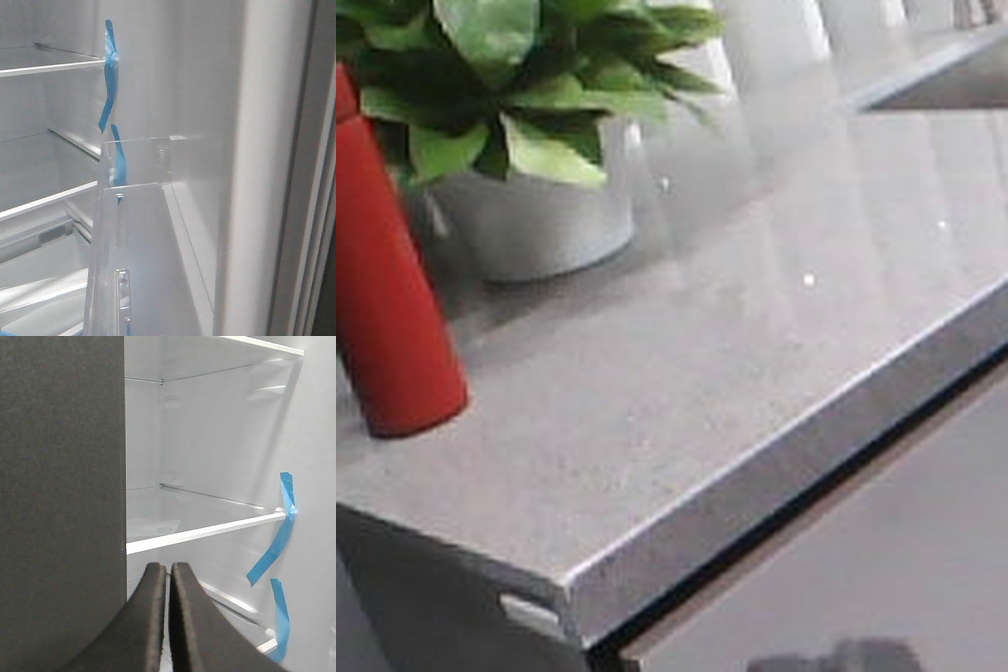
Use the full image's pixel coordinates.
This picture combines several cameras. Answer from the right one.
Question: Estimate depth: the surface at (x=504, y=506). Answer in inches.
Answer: 33.0 in

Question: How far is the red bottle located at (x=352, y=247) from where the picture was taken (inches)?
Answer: 36.3 in

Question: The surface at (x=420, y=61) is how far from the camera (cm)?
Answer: 107.0 cm

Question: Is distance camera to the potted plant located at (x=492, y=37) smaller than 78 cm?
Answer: no

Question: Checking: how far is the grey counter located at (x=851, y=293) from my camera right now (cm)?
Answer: 98.7 cm

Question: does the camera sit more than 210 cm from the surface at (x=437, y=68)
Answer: no

